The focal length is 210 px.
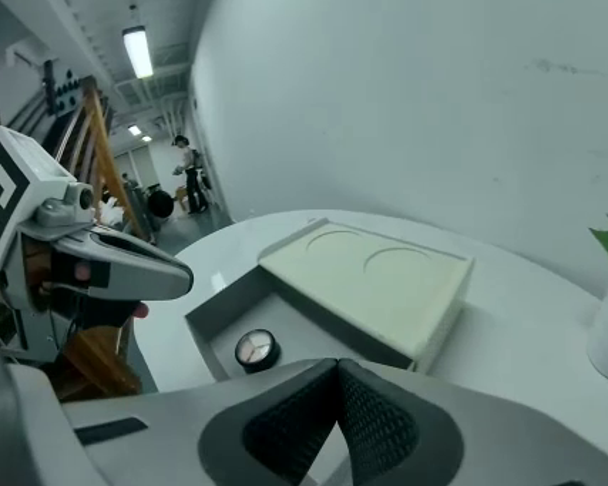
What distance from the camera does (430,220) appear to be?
423 mm

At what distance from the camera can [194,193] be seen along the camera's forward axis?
3.813 m

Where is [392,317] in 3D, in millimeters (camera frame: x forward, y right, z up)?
(164, 73, -62)

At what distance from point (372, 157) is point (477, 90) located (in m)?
0.287

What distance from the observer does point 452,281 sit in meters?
0.176

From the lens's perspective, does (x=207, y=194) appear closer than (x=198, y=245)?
No

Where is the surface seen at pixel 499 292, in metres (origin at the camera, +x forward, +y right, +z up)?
(0.223, 0.272, -0.067)

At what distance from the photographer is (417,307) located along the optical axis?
0.165 meters

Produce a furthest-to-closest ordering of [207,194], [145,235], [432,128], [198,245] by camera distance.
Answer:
[207,194] → [145,235] → [198,245] → [432,128]

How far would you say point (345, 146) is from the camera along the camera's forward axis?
57.8 cm

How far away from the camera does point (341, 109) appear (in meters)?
0.533

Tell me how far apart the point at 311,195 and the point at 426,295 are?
0.728 m

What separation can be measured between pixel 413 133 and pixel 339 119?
9.52 inches

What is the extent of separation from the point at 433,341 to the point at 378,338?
1.94 inches

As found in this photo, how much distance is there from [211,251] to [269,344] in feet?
1.286

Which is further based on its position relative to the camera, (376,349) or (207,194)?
(207,194)

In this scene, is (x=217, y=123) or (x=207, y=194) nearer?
(x=217, y=123)

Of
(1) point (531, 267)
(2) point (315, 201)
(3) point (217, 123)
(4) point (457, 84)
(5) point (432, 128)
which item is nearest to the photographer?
(1) point (531, 267)

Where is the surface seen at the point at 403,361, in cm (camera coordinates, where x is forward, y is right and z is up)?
(14.1, 7.5, -9.2)

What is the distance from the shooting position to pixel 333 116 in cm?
56.9

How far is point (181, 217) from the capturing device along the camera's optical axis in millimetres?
3944

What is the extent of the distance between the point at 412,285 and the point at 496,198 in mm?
270

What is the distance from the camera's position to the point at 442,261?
0.206 meters
